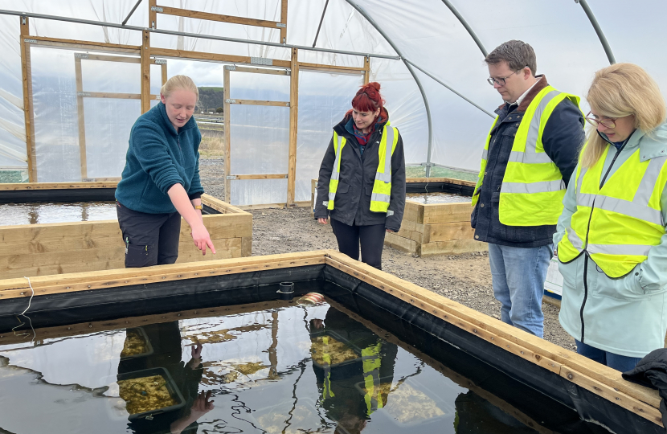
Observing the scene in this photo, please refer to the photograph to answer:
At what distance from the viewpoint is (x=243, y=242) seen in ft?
12.5

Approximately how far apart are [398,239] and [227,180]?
3.09 m

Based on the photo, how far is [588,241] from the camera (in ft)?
4.93

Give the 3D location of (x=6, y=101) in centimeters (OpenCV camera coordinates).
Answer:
(-382, -135, 595)

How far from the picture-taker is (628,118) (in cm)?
143

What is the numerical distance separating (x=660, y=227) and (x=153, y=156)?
1.69 meters

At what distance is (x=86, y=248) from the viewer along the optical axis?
334cm

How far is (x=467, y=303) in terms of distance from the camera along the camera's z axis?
373 centimetres

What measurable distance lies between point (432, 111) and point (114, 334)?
767cm

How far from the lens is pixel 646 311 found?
1.41m

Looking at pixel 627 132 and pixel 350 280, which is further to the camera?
pixel 350 280

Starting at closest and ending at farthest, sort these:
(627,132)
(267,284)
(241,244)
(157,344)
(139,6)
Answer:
(627,132), (157,344), (267,284), (241,244), (139,6)

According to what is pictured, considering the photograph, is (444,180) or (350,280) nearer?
(350,280)

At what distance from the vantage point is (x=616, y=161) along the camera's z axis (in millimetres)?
1474

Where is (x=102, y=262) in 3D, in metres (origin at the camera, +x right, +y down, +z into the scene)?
(-1.55, 0.30, 3.42)

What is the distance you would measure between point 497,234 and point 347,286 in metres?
0.72

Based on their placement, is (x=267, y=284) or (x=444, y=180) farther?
(x=444, y=180)

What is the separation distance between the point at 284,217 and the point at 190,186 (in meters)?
4.60

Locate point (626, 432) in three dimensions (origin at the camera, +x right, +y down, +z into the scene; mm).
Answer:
(720, 530, 1254)

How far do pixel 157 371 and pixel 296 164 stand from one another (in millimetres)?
6359

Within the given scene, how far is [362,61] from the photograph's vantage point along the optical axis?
8078 mm

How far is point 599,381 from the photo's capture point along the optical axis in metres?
1.35

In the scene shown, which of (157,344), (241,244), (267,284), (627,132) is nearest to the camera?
(627,132)
